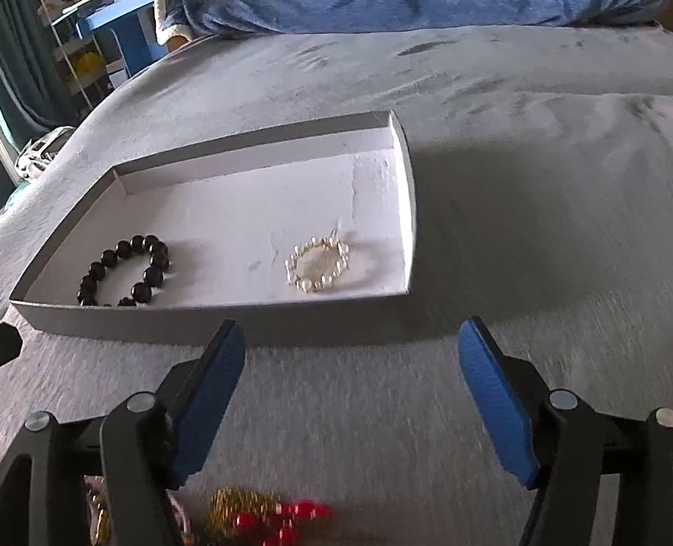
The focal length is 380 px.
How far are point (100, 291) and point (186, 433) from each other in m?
0.231

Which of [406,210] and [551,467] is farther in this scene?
[406,210]

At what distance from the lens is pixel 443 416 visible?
5.95 inches

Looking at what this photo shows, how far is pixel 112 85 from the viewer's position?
1.645 meters

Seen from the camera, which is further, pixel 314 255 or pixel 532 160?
pixel 532 160

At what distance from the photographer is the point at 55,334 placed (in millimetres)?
230

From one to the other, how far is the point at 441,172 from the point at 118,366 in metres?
0.261

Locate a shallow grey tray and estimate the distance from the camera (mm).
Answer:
[228, 227], 276 mm

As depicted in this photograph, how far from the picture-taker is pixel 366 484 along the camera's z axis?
138 millimetres

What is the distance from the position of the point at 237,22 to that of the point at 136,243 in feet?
2.758

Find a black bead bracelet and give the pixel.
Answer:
(129, 271)

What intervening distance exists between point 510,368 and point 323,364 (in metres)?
0.110

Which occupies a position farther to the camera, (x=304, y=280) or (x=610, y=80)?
(x=610, y=80)

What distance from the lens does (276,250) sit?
24.7 centimetres

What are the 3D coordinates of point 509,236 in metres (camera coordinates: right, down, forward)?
(0.104, -0.020, 0.215)

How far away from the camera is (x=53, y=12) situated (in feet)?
4.159

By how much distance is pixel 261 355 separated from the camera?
193mm

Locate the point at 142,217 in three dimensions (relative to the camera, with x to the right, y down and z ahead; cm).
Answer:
(-17.7, -4.6, 31.6)

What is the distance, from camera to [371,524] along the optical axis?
125 mm
